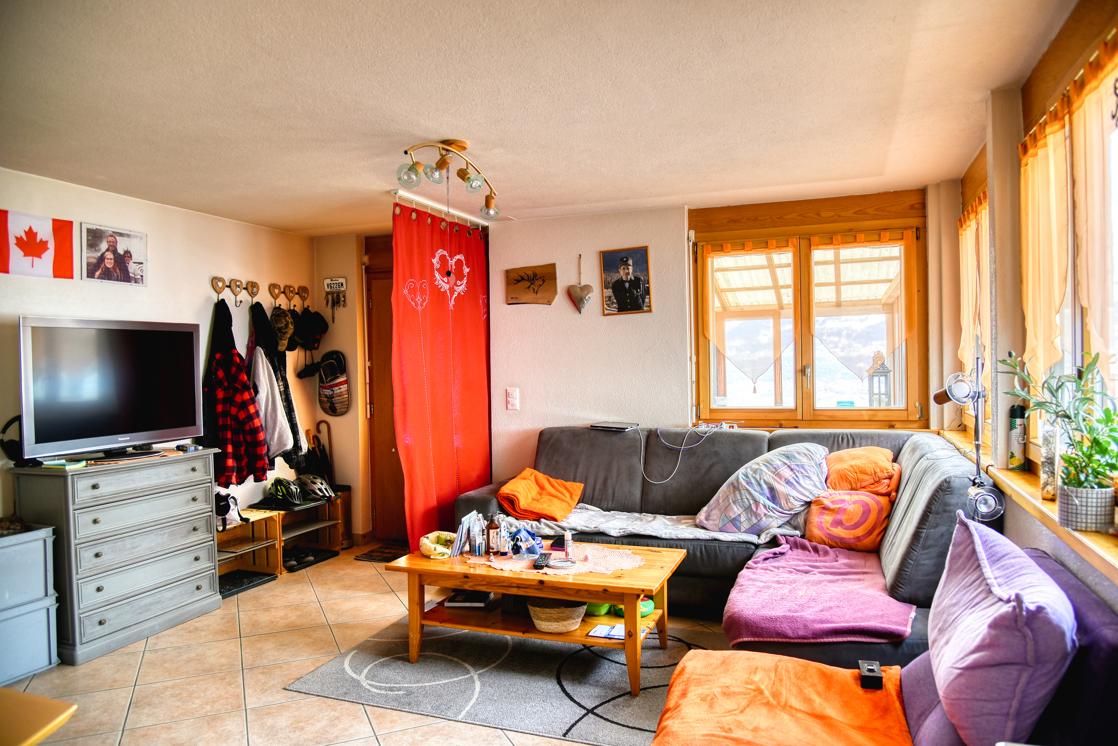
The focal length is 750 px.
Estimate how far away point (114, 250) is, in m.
3.97
